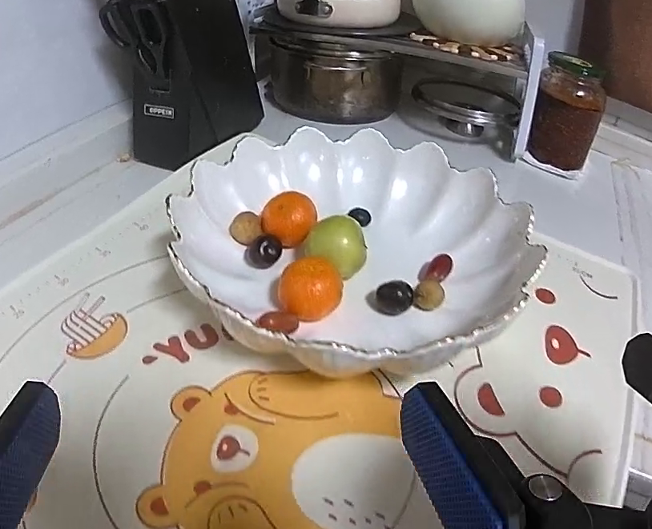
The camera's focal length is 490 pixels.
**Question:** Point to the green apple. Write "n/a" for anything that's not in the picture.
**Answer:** (336, 246)

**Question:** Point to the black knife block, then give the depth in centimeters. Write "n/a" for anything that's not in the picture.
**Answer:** (195, 64), 47 cm

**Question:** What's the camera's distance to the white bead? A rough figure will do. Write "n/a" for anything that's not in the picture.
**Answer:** n/a

